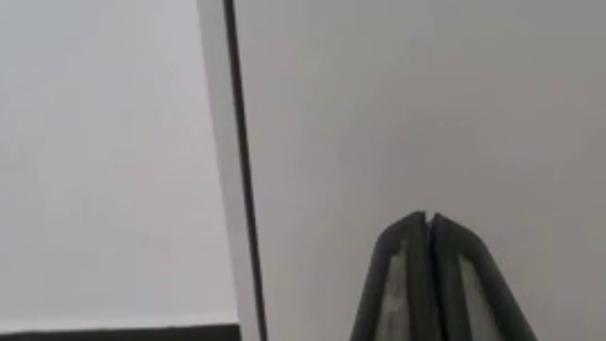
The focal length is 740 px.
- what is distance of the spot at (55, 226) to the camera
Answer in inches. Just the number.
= 25.8
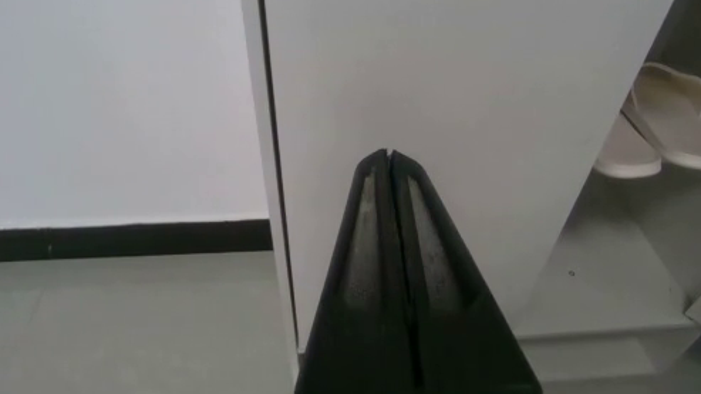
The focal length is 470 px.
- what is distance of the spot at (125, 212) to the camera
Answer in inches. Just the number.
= 27.4
